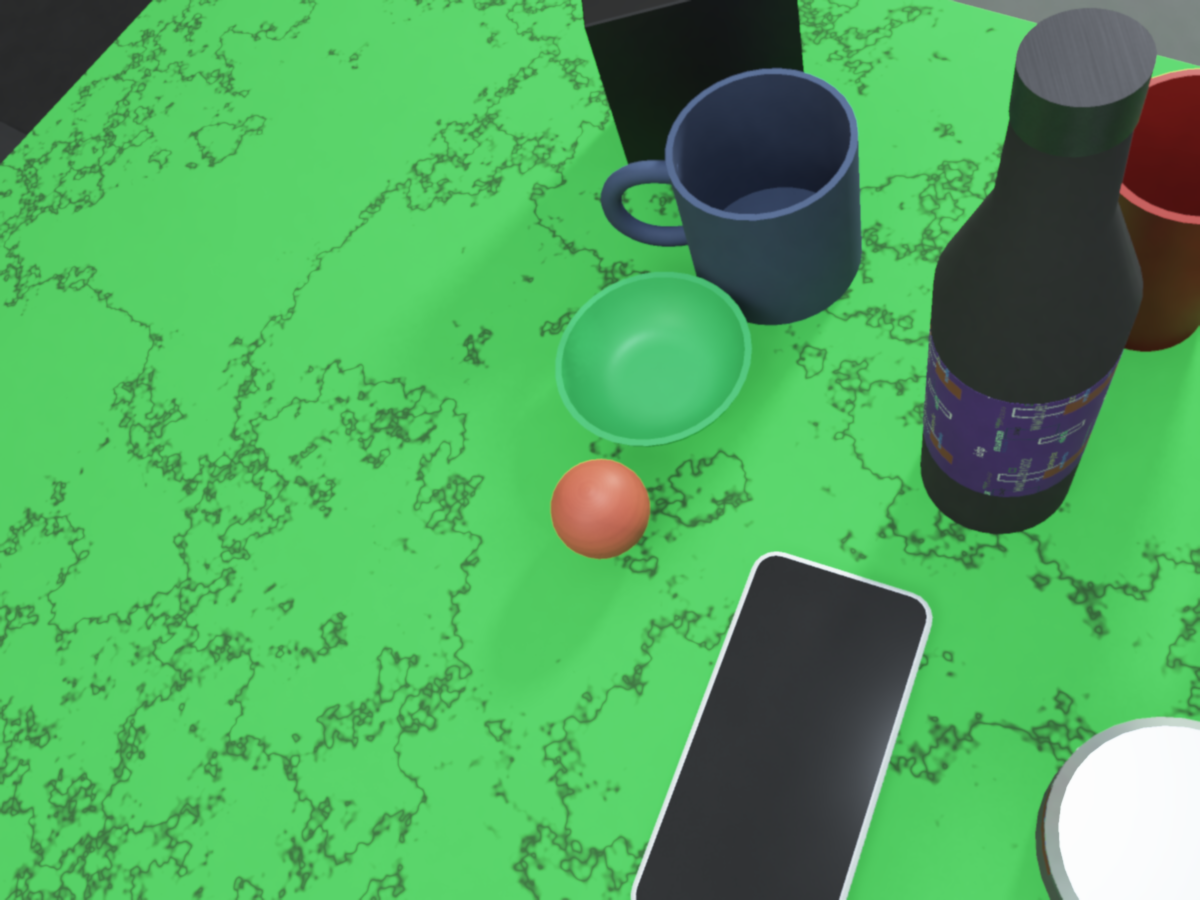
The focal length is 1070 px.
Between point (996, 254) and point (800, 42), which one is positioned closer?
point (996, 254)

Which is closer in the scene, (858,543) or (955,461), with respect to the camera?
(955,461)

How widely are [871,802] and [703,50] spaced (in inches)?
13.19

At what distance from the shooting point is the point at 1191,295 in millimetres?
407

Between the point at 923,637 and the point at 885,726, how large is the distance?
0.038 meters

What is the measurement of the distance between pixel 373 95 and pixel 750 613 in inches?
15.42

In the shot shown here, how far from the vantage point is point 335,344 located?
0.559m

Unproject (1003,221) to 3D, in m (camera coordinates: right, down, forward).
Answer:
(0.109, -0.062, 0.290)

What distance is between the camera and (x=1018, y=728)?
1.322ft

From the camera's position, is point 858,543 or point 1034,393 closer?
point 1034,393

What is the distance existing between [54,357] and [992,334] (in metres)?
0.513

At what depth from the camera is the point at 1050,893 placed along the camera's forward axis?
36.7 centimetres

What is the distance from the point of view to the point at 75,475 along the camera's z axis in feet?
1.847

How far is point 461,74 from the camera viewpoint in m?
0.623

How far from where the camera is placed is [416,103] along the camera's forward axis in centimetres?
62.2

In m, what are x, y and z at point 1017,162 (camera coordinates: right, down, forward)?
(0.105, -0.072, 0.269)

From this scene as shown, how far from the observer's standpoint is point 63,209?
655 mm

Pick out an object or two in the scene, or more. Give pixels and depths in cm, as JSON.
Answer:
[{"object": "bottle", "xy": [1038, 281], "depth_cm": 29.4}, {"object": "mug", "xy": [759, 170], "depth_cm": 51.9}]
